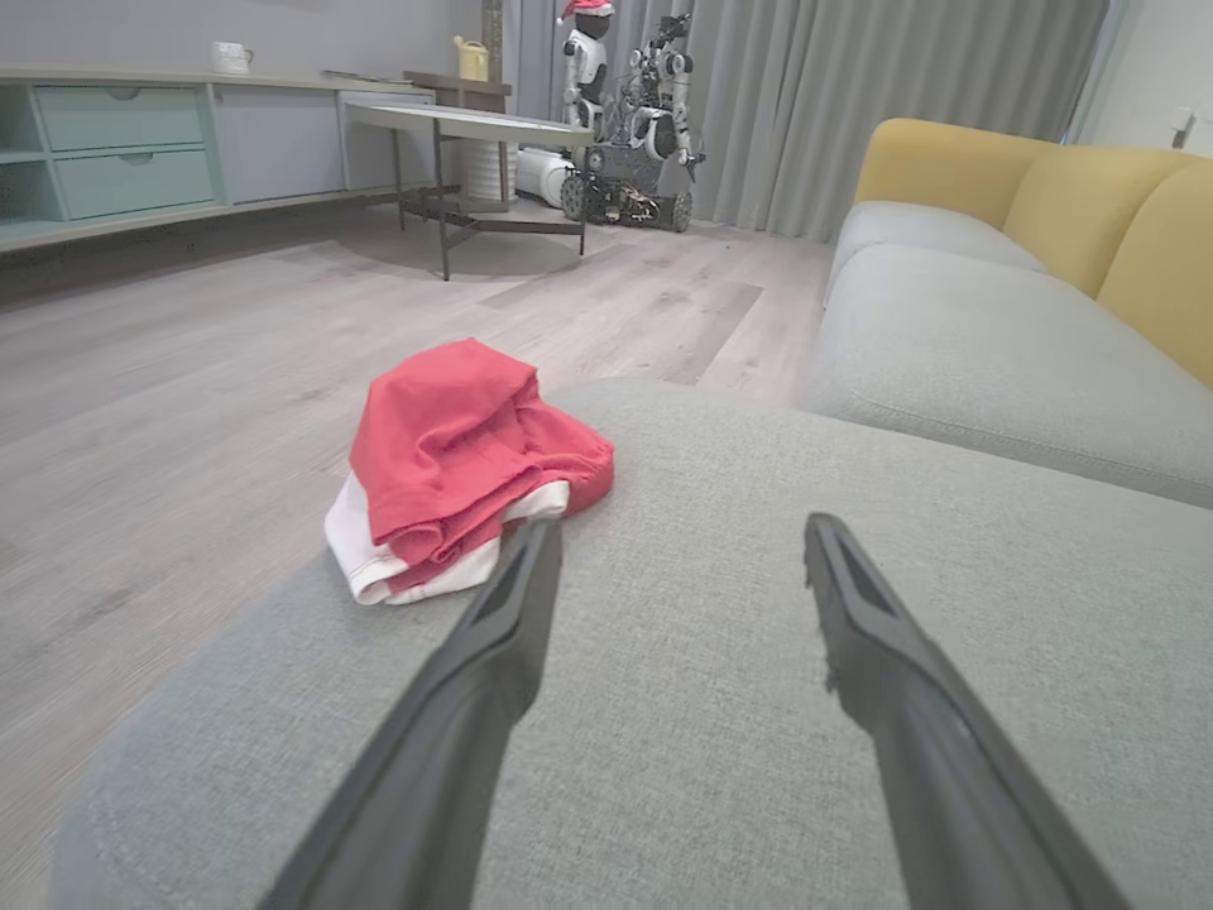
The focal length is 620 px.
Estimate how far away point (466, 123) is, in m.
1.78
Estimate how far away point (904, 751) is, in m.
0.07
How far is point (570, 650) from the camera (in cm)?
27.2
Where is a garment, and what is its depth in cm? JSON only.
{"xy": [459, 463], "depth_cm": 31.9}
